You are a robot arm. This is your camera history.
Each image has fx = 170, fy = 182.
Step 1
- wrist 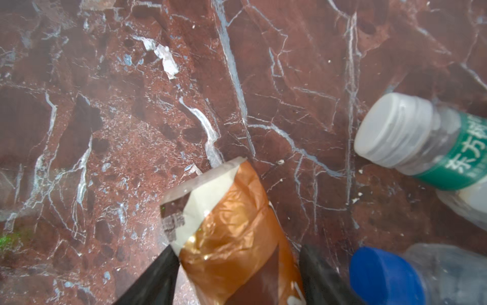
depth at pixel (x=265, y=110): 13.8 cm.
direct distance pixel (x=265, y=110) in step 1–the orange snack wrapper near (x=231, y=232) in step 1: 9.5 cm.
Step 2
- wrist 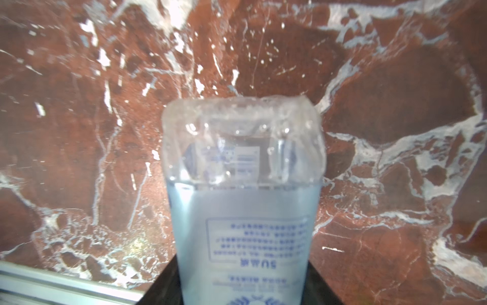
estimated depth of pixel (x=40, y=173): 17.5 cm.
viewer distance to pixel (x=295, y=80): 12.0 cm.
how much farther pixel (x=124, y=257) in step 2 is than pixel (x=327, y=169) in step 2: 5.1 cm.
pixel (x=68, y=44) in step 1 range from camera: 16.1 cm.
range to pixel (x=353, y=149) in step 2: 12.4 cm.
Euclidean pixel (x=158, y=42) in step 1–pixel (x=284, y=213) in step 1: 17.3 cm.
